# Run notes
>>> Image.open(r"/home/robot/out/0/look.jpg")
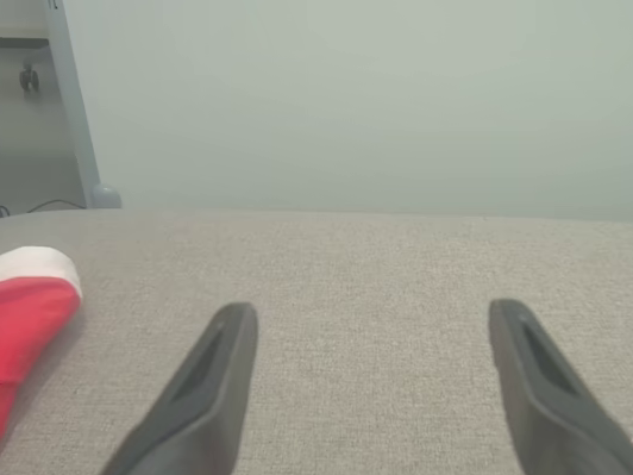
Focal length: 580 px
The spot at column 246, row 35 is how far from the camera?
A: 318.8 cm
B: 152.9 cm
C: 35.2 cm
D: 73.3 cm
D
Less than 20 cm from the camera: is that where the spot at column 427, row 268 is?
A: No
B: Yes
A
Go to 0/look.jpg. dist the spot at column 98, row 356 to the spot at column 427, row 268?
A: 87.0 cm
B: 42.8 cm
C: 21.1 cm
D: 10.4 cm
C
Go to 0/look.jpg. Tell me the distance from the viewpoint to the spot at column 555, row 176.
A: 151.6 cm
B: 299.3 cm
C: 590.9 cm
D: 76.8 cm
D
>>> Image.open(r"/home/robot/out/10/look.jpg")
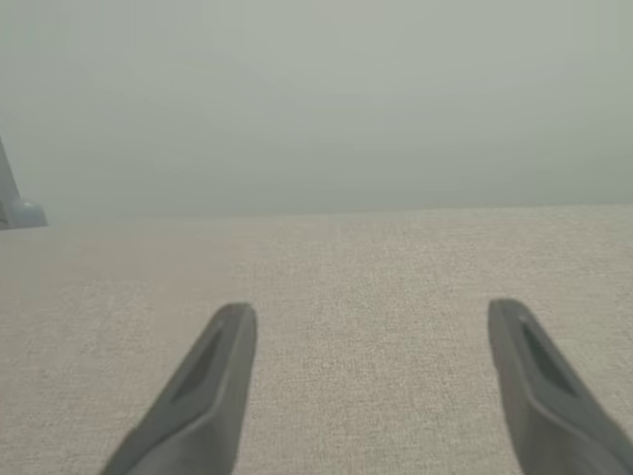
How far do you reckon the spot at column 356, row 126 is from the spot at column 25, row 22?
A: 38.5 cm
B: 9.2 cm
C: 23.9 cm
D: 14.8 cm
A
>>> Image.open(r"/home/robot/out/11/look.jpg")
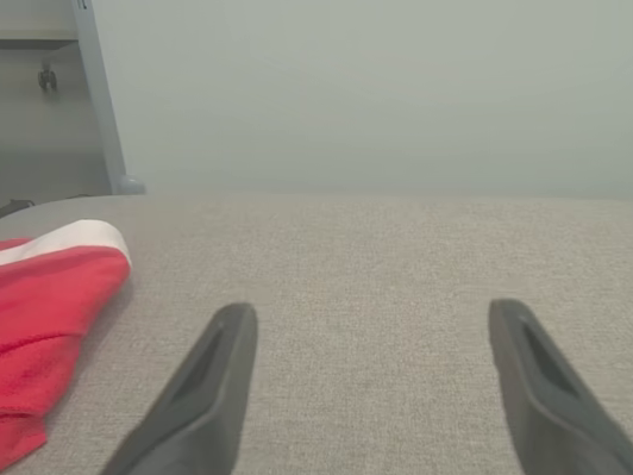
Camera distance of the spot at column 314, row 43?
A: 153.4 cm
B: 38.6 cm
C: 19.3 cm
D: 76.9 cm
D
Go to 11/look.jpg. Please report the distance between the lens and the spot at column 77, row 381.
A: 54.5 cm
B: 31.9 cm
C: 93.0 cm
B
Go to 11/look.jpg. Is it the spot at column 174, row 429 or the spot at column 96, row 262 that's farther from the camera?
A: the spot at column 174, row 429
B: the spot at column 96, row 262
B
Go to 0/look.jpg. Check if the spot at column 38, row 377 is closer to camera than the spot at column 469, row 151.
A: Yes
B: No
A
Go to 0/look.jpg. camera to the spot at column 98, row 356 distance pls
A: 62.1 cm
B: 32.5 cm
B
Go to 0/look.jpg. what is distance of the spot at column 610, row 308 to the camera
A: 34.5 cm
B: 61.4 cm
A
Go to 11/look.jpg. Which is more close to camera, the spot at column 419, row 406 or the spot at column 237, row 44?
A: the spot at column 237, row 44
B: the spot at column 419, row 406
B
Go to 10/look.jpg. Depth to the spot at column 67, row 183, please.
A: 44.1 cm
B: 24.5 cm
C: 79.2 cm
C
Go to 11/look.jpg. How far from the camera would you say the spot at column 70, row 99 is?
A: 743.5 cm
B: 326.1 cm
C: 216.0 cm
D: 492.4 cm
C
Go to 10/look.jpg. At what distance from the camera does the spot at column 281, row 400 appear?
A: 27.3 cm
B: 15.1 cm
A
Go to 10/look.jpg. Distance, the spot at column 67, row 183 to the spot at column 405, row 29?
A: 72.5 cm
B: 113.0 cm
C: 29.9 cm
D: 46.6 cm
D
